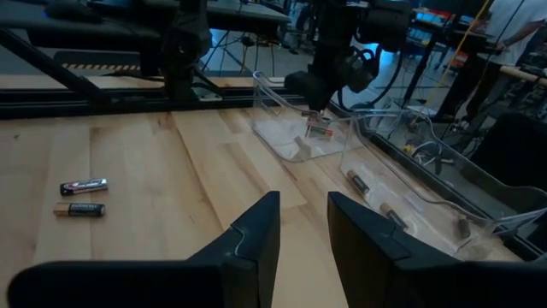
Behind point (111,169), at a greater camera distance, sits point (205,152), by 7.5 cm.
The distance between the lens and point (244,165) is 45.6 cm.
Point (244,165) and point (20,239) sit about 28.2 cm from each other.
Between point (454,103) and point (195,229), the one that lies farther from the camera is point (454,103).
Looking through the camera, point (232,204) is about 37.8 cm away.
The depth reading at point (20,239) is 28.2 cm.
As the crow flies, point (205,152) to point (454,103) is 315.6 cm.
